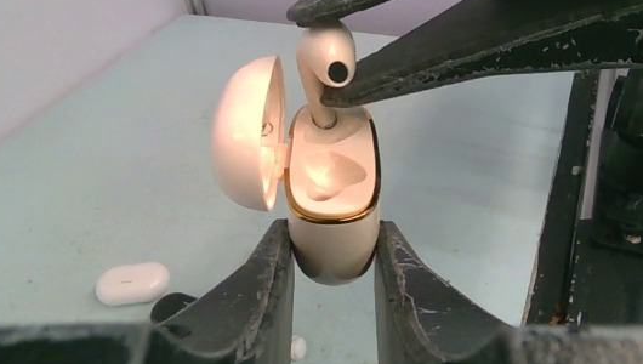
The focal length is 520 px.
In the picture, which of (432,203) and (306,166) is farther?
(432,203)

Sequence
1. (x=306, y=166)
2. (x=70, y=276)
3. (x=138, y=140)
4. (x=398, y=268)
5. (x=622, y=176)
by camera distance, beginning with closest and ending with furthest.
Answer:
(x=398, y=268) < (x=306, y=166) < (x=622, y=176) < (x=70, y=276) < (x=138, y=140)

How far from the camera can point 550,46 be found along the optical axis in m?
0.12

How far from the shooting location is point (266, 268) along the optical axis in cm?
10.5

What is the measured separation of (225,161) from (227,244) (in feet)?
1.43

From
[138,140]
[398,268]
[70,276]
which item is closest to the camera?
[398,268]

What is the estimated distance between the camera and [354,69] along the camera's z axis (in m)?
0.13

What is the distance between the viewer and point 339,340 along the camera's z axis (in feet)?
1.44

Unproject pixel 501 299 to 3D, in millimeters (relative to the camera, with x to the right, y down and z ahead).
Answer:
(157, 102, 447)

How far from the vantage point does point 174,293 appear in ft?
1.56

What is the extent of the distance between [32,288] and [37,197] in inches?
5.82

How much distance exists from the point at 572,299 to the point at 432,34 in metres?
0.38

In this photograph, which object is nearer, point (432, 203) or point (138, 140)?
point (432, 203)

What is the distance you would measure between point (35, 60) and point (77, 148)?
0.555 ft

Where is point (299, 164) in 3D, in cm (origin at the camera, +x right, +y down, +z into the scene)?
(-0.5, -0.4, 12.6)

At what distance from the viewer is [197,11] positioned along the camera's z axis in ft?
3.32

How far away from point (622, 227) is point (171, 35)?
2.533 feet

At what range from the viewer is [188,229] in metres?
0.56

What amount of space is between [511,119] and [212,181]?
1.212 ft

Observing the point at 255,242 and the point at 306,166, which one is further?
the point at 255,242

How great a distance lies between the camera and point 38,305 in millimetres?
509

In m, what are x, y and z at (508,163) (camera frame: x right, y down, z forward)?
(0.211, -0.021, 0.574)

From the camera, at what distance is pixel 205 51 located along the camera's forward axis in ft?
2.83
